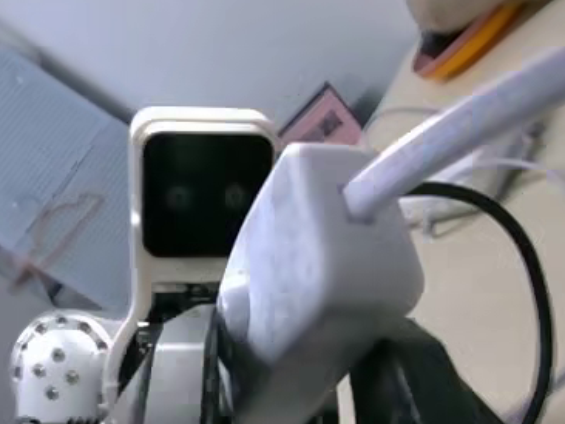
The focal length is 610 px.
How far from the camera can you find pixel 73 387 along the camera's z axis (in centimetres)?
27.1

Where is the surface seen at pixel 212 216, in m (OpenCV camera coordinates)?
(-0.023, 0.002, 0.197)

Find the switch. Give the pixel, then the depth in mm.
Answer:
(311, 286), 73 mm

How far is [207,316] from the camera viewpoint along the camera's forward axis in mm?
86

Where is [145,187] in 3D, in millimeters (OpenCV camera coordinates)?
(-43, -8, 191)

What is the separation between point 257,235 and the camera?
8.7 centimetres

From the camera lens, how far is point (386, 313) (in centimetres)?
7.4

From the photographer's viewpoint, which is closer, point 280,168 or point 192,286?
point 280,168

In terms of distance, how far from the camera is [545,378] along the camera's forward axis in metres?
0.232

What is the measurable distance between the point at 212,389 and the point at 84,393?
0.228 metres

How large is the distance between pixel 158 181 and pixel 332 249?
0.419 feet

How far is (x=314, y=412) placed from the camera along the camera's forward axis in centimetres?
9.5

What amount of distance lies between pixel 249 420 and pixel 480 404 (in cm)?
3.8

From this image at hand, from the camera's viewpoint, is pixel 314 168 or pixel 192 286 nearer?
pixel 314 168

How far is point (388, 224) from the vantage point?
0.077 meters

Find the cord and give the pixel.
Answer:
[504, 90]

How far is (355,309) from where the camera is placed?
2.86 inches

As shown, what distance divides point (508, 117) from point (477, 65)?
0.629 m
